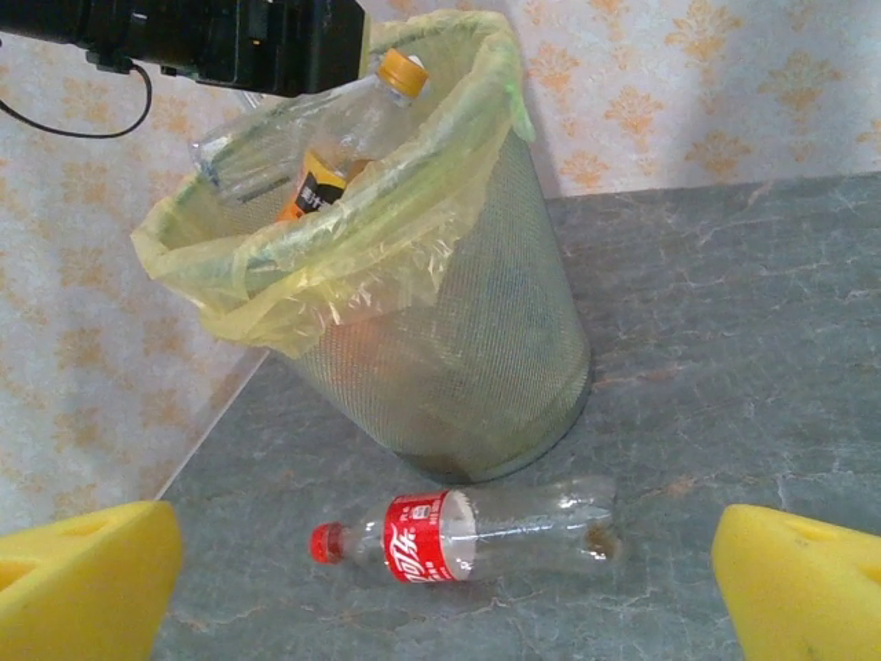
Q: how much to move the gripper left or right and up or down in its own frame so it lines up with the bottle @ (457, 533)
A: 0.008 metres right, then 0.216 metres down
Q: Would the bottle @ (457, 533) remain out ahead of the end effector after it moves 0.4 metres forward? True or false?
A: false
